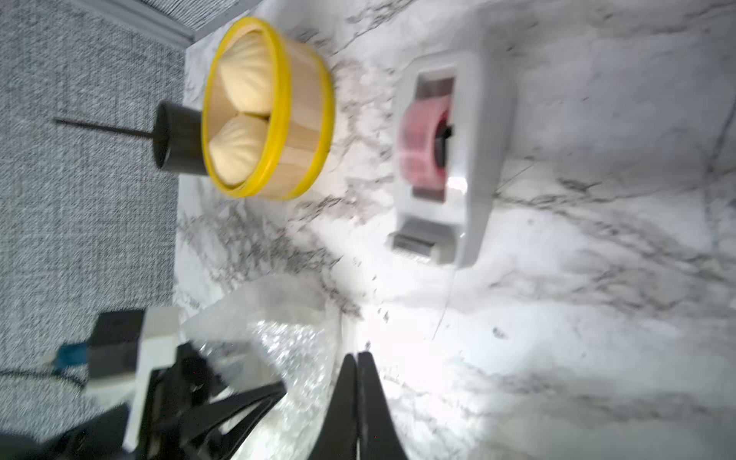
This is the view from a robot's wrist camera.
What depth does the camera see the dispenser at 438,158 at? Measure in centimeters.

About 13.5 cm from the camera.

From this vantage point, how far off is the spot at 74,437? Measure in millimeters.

Somewhere near 189 mm.

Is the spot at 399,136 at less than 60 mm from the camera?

Nope.

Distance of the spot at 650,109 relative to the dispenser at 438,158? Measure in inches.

My estimate is 3.8 in.

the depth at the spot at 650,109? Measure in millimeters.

Roughly 119 mm.

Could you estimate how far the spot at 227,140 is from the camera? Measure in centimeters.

It's about 25.2 cm away.

